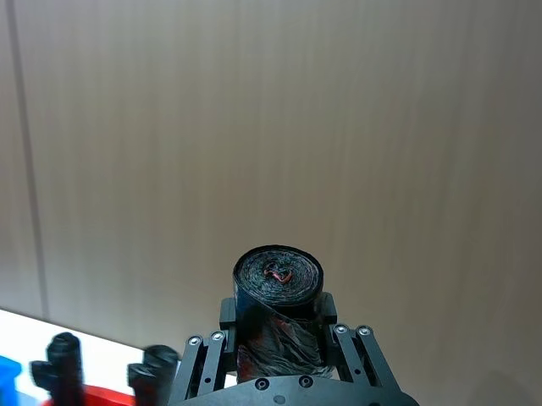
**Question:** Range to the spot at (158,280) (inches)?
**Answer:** 22.7 inches

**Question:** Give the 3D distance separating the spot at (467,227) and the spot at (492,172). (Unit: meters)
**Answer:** 0.072 meters

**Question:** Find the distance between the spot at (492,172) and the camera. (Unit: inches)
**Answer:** 15.6 inches

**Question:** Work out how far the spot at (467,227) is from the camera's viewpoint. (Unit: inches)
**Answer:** 16.5 inches

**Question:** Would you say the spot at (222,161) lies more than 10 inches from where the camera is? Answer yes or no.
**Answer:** yes

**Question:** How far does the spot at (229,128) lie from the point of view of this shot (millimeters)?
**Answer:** 483 millimeters

